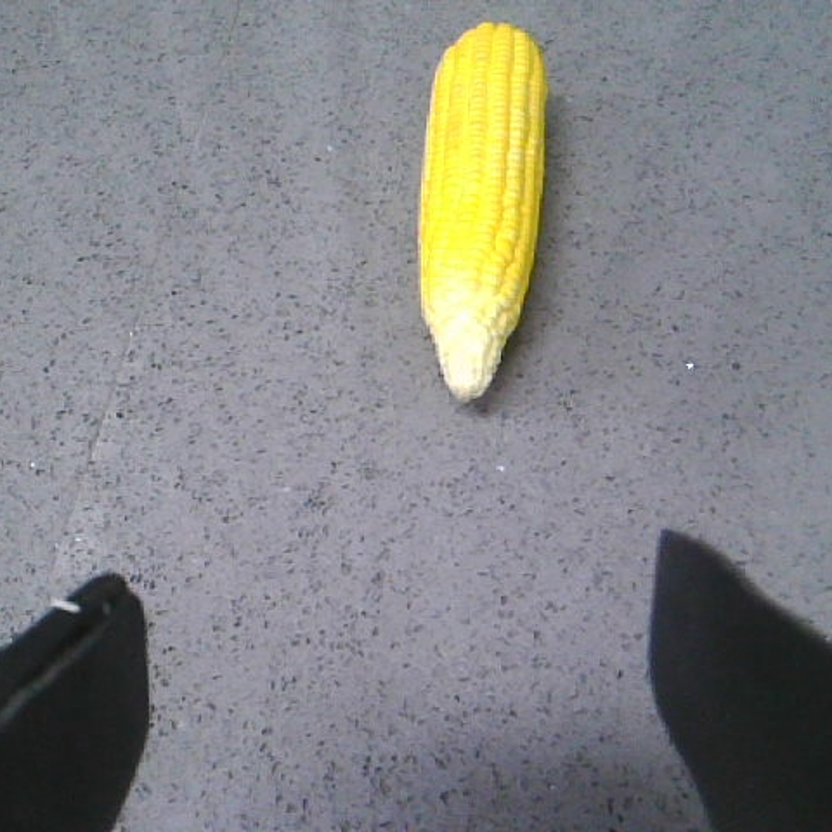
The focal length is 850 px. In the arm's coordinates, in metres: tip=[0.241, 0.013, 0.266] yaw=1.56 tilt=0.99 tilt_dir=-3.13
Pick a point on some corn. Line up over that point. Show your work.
Corn: pixel (484, 146)
Spot straight below the gripper: below the picture
Gap right in the picture ≈ 0.031 m
Gap up in the picture ≈ 0.231 m
Picture right, in the arm's axes = (cos(yaw), sin(yaw)) = (cos(1.56), sin(1.56)) = (0.011, 1.000)
Picture up, in the arm's axes = (-sin(yaw), cos(yaw)) = (-1.000, 0.011)
Move = gap right * picture right + gap up * picture up = 0.031 * (0.011, 1.000) + 0.231 * (-1.000, 0.011) = (-0.231, 0.034) m
New position = tip + move = (0.241, 0.013) + (-0.231, 0.034) = (0.010, 0.047) m
Distance to move = sqrt((-0.231)^2 + 0.034^2) = 0.233 m
Lined up before the move (within 0.02 m)? 0.233 >= 0.02, so no
